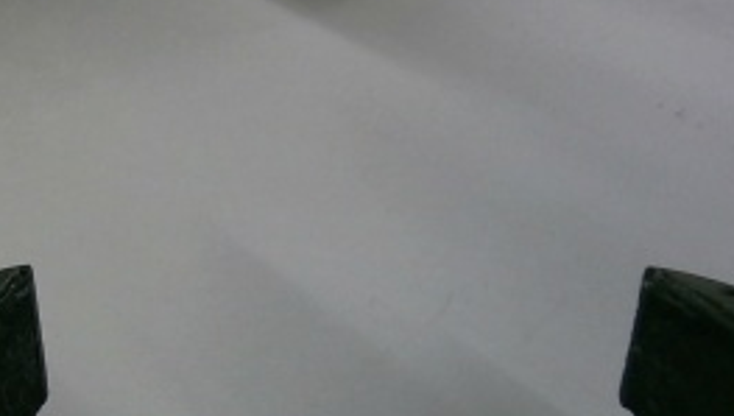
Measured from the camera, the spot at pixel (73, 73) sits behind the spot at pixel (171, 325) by 4.3 cm.
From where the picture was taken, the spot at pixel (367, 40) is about 18.6 cm away.
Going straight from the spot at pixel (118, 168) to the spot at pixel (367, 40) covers 8.2 cm.
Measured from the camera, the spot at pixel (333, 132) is 16.8 cm away.
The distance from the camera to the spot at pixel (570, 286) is 14.4 cm.
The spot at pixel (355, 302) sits 14.1 cm from the camera.
